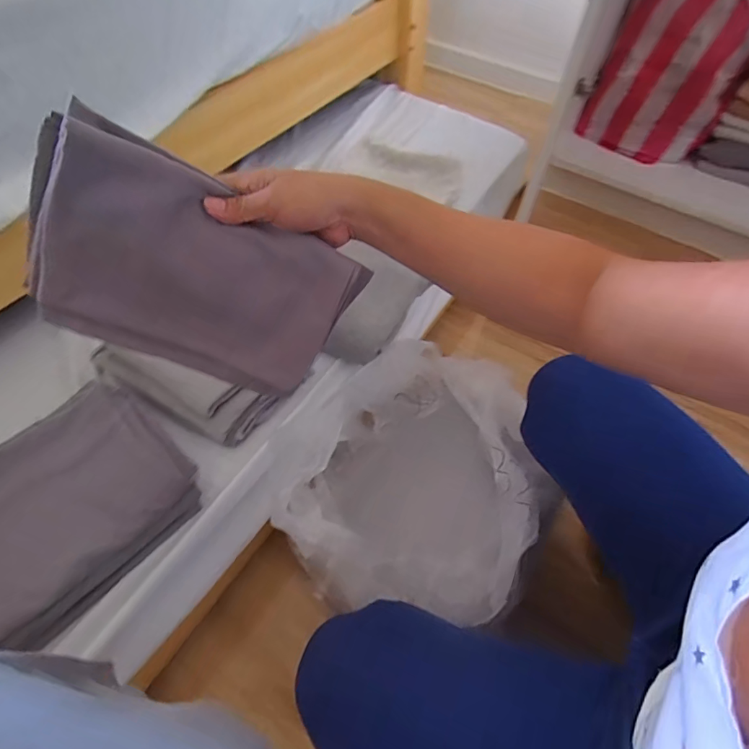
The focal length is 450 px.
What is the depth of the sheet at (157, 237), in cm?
37.6
